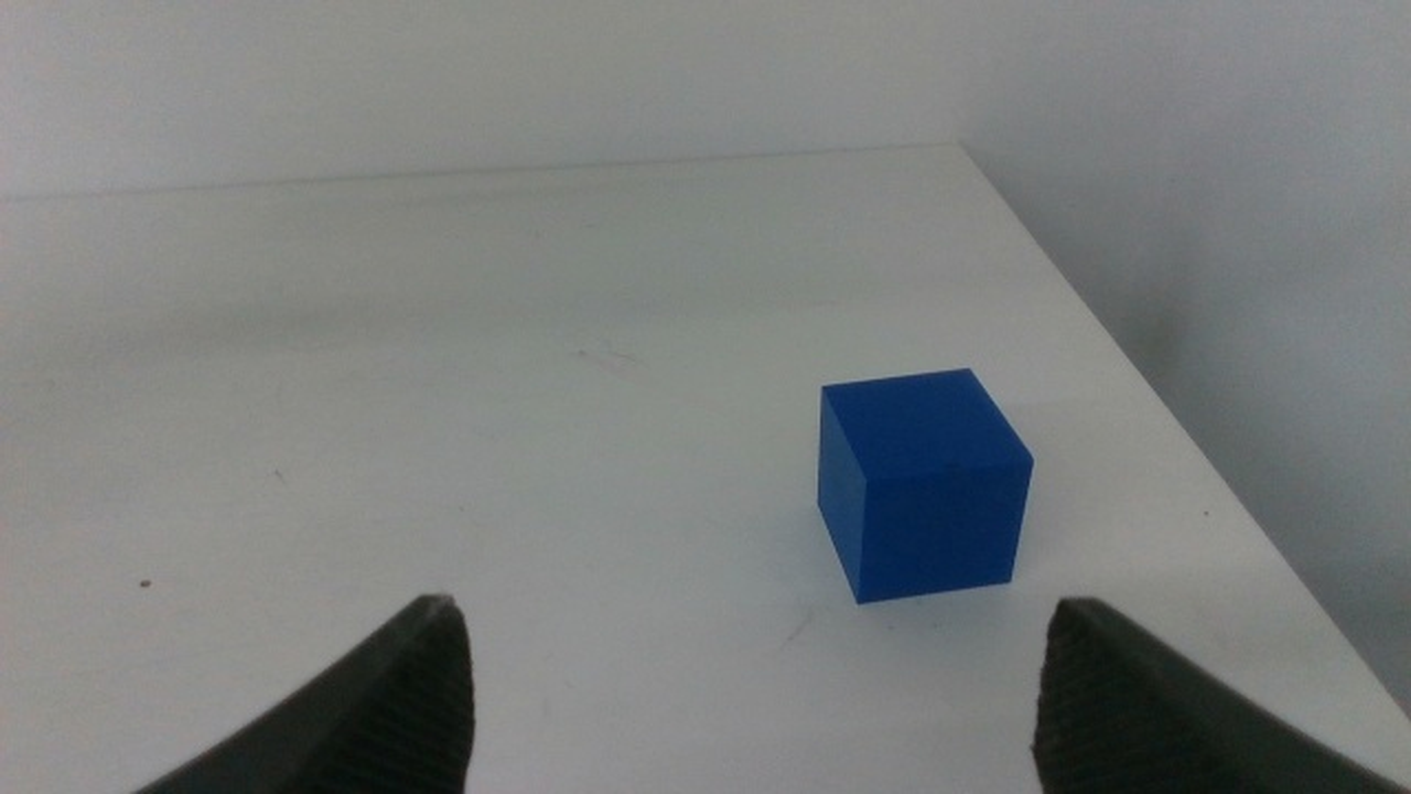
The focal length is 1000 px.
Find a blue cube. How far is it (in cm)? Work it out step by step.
Location: (922, 455)
Endpoints: (912, 375), (938, 590)
Span in the image = sqrt((938 - 912)**2 + (590 - 375)**2) = 217 px
Real span ~ 6.9 cm
Distance from the camera = focal length * real span / span in the image = 1000 * 6.9 / 217 = 31.8 cm
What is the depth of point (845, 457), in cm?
30.6
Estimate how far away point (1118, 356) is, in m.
0.43
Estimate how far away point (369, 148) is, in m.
0.61
